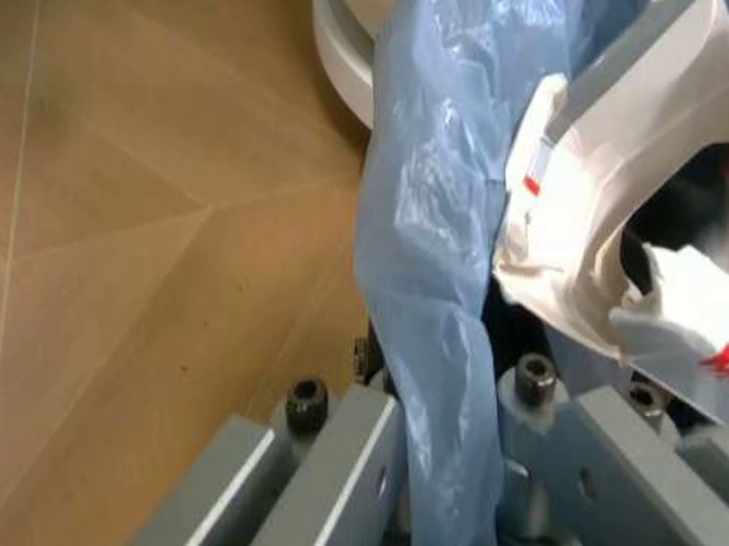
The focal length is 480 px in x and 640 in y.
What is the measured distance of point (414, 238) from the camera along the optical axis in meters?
0.095

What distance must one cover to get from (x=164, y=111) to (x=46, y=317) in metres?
0.221

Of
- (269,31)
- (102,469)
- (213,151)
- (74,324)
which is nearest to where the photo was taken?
(102,469)

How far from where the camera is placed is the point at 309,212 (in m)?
0.545

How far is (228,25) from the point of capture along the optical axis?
26.01 inches

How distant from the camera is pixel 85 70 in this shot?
0.628 meters

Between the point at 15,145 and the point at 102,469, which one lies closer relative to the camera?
the point at 102,469

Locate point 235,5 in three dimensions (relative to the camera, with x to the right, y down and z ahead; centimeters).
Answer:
(-17.9, -28.2, 67.6)

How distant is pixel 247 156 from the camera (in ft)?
1.889

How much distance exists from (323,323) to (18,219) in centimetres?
34.4

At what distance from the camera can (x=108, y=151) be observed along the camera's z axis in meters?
0.578

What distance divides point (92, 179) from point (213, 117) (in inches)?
5.63

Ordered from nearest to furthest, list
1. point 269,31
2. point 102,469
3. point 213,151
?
1. point 102,469
2. point 213,151
3. point 269,31

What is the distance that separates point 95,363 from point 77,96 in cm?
27.9

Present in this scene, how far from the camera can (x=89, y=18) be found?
0.666 metres

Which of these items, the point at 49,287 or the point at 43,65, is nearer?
the point at 49,287

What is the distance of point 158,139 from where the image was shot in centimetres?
58.4

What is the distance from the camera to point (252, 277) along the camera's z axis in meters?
0.514

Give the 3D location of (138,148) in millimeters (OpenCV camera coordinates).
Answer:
(-264, -110, 579)

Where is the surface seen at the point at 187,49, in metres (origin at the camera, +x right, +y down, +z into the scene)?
(-0.233, -0.222, 0.644)

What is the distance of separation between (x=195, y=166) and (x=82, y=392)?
0.214 metres

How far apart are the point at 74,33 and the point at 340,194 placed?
40.7 cm
